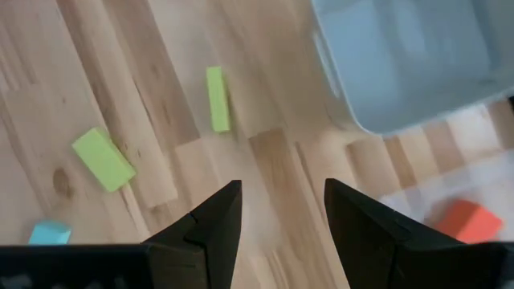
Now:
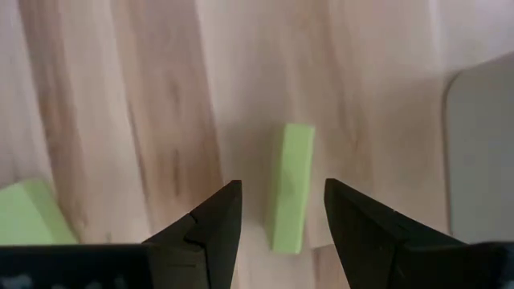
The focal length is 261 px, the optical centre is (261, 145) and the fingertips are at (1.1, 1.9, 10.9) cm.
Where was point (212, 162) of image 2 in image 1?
[181, 100]
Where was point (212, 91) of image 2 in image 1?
[173, 64]
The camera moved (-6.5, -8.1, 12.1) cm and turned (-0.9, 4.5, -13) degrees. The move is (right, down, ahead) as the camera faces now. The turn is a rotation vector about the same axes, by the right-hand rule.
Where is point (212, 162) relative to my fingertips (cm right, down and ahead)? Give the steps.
In image 1: (181, 100)
Lens distortion: small
With the camera's turn undone = (181, 100) rotated by (0.9, -4.5, 13) degrees = (171, 75)
Shift in y = 75 − 162 = -87 px
Pixels from centre = 75 − 145 = -70 px
Depth = (focal length × move down − pixels from centre × move ahead) ÷ shift = (261 × (-8.1) − (-70) × 12.1) ÷ (-87) = (-2114.1 − (-847)) ÷ (-87) = -1267.1 ÷ (-87) = 14.6 cm
Right of the camera = (x − centre x) × depth ÷ focal length = (212 − 261) × 14.6 ÷ 261 = -2.7 cm
Down from the camera = (y − centre y) × depth ÷ focal length = (162 − 145) × 14.6 ÷ 261 = 1.0 cm
From the fingertips = (right, down, depth) − fingertips = (-2.7, 1.0, 14.6) − (1.1, 1.9, 10.9) = (-3.8, -0.9, 3.7) cm
Between the fingers? no
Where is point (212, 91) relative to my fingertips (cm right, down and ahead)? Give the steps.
In image 1: (173, 64)
Lens distortion: small
With the camera's turn undone = (173, 64) rotated by (0.9, -4.5, 13) degrees = (171, 37)
Shift in y = 37 − 91 = -54 px
Pixels from centre = 37 − 145 = -108 px
Depth = (focal length × move down − pixels from centre × move ahead) ÷ shift = (261 × (-8.1) − (-108) × 12.1) ÷ (-54) = (-2114.1 − (-1306.8)) ÷ (-54) = -807.3 ÷ (-54) = 14.9 cm
Right of the camera = (x − centre x) × depth ÷ focal length = (212 − 261) × 14.9 ÷ 261 = -2.8 cm
Down from the camera = (y − centre y) × depth ÷ focal length = (91 − 145) × 14.9 ÷ 261 = -3.1 cm
From the fingertips = (right, down, depth) − fingertips = (-2.8, -3.1, 14.9) − (1.1, 1.9, 10.9) = (-3.9, -5.0, 4.0) cm
Between the fingers? no
